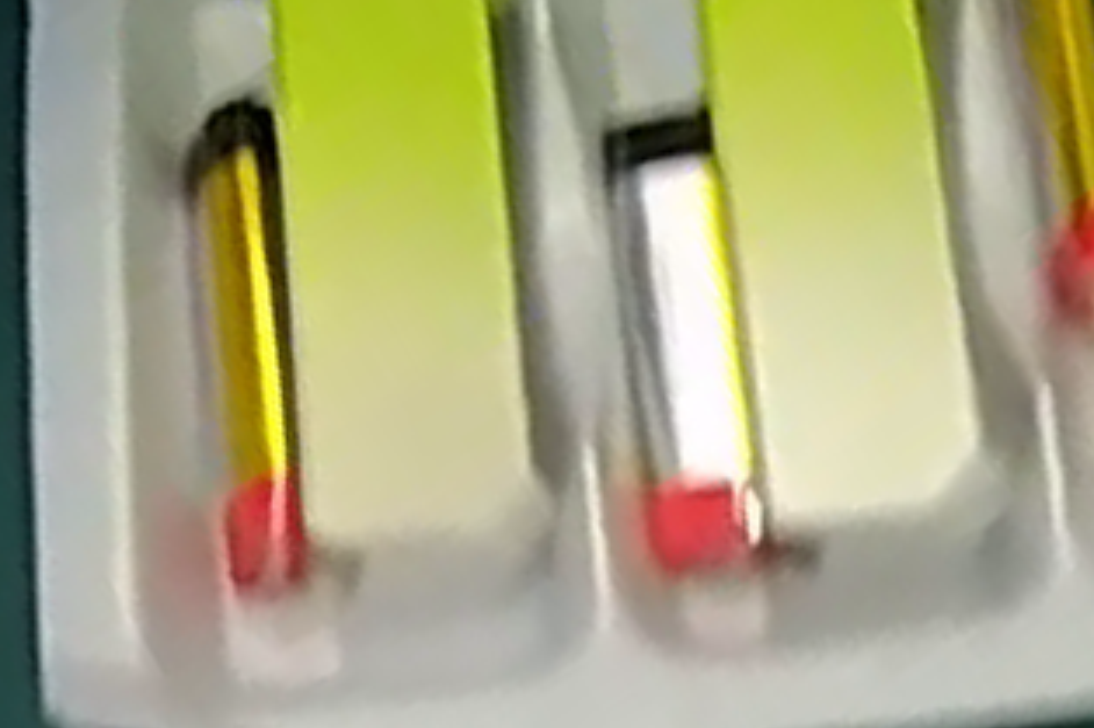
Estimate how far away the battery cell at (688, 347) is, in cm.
29.1
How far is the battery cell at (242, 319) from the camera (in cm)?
29.4
